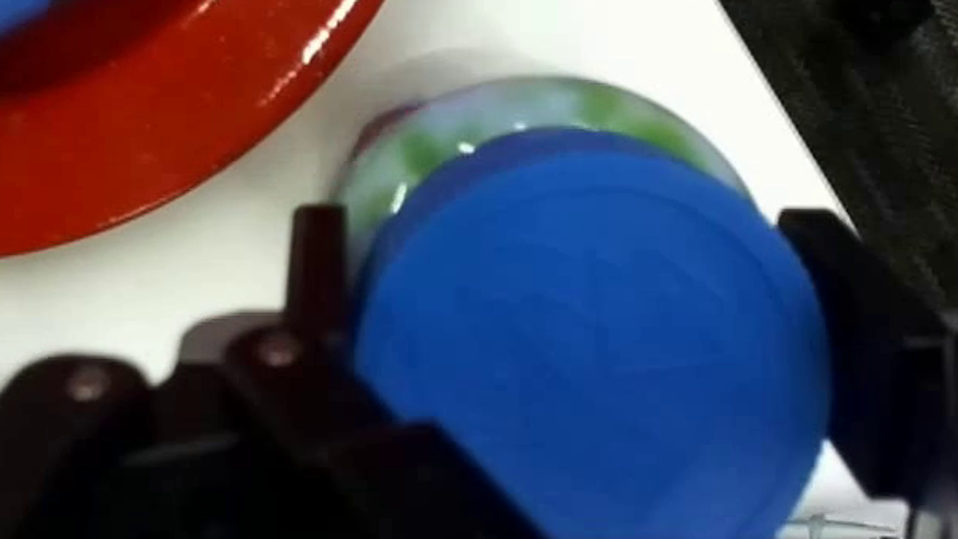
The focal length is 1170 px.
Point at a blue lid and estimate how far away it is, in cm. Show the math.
Location: (590, 310)
Endpoints: (421, 185), (801, 491)
Apparent size = sqrt((801 - 421)^2 + (491 - 185)^2) = 488 px
Actual size ≈ 5.8 cm
Depth = focal length * actual size / apparent size = 1170 * 5.8 / 488 = 13.9 cm
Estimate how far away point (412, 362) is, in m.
0.138
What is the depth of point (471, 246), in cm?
13.8
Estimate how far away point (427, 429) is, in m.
0.101
